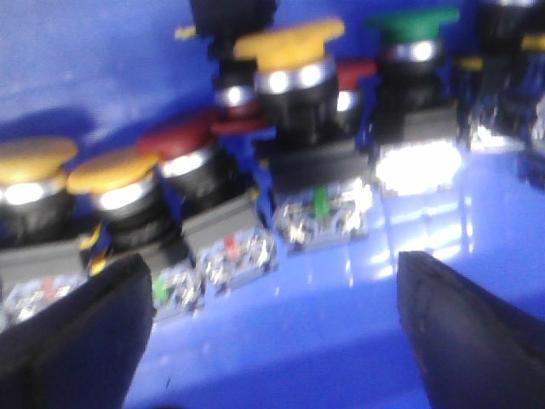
Compute the up-down displacement of the yellow button near 289,43 from the gripper's pointing axis in the end effector's frame. Roughly is fine. Reply in plain English. -> Looking through the wrist camera, the vertical separation between the gripper's forward line and the yellow button near 289,43 is 3 inches up.
Q: in the gripper's frame, how should the end effector translate to align with the green button near 413,20? Roughly is fine. Reply in plain English. -> The in-plane displacement between the gripper axis and the green button near 413,20 amounts to 2 inches right and 3 inches up.
Please tell me the depth of the dark red button near 180,137 as seen from the camera. Roughly is fine. Reply in plain English. -> Looking through the camera, the dark red button near 180,137 is about 7 inches away.
What's the forward offset of the yellow button near 289,43 from the fingertips along the tool axis? Roughly is fine. Reply in plain English. -> Along where the gripper points, the separation between its tips and the yellow button near 289,43 is 2 inches.
Left or right: which way must the jaws travel to line up with the dark red button near 180,137? Reply in plain English. -> For alignment with the dark red button near 180,137, the direction of travel is left.
